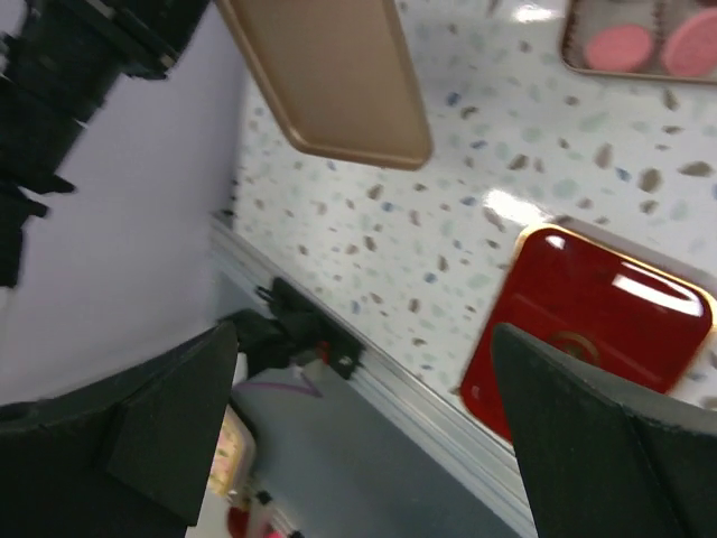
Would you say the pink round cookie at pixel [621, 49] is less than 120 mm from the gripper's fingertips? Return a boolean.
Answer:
False
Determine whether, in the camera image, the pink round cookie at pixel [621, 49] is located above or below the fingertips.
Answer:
Above
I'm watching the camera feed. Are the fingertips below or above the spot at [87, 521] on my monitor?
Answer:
Above
